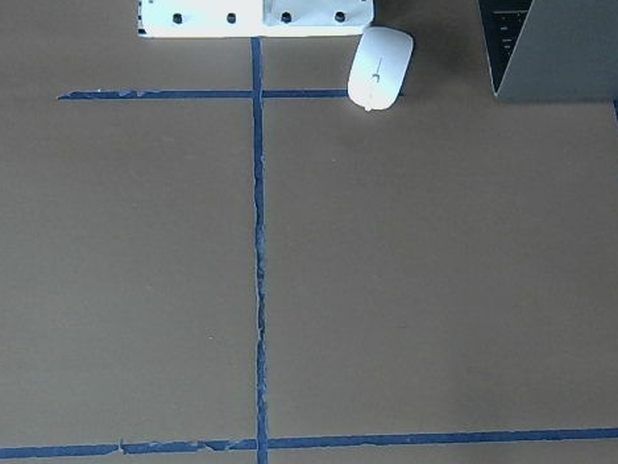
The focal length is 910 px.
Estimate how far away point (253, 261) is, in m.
0.916
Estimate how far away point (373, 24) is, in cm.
103.8
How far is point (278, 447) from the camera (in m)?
0.836
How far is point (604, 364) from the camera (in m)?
0.884
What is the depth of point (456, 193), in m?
0.960
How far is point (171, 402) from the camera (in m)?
0.847
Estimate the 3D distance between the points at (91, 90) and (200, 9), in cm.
15.6
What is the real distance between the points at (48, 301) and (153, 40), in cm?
33.4
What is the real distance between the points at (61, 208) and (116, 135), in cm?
10.4
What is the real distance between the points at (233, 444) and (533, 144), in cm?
46.0
